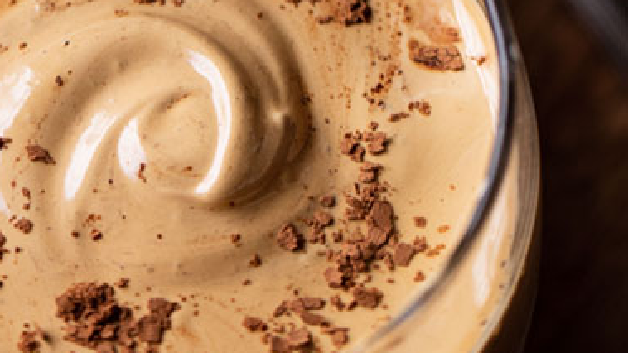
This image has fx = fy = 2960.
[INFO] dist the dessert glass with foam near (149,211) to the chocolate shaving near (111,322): 0.013 metres
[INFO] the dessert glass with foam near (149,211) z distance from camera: 0.315 metres
